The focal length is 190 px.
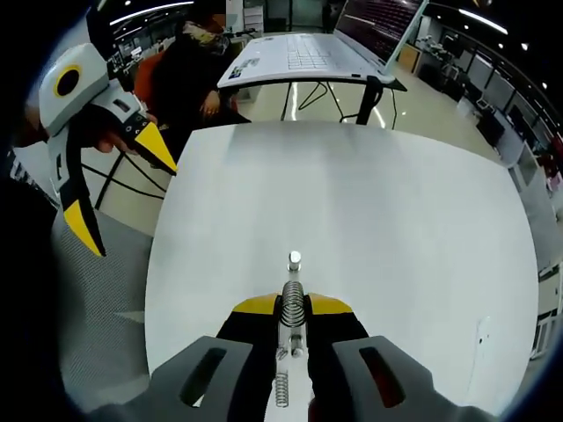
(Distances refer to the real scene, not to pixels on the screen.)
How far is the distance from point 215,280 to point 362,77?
339 mm

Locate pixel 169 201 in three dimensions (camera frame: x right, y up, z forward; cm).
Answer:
(-20.5, 2.2, 27.2)

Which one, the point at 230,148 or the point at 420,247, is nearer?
the point at 420,247

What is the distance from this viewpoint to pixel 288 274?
8.71 inches

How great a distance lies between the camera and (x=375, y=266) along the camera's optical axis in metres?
0.223

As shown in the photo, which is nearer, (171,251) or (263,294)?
(263,294)

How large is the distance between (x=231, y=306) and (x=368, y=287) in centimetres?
17.3

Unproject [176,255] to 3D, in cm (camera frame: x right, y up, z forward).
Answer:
(-16.3, -5.9, 23.1)

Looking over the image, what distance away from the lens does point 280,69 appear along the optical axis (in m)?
0.206

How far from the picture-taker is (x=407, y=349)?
165 millimetres

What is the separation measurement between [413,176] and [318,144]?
7.52 inches

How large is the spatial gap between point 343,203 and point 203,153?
0.884 ft

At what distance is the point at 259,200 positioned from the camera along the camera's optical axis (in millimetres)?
269

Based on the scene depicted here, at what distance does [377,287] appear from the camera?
210 millimetres

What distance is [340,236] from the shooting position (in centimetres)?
24.3

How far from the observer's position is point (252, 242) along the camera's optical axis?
0.789ft

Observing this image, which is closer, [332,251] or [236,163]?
[332,251]
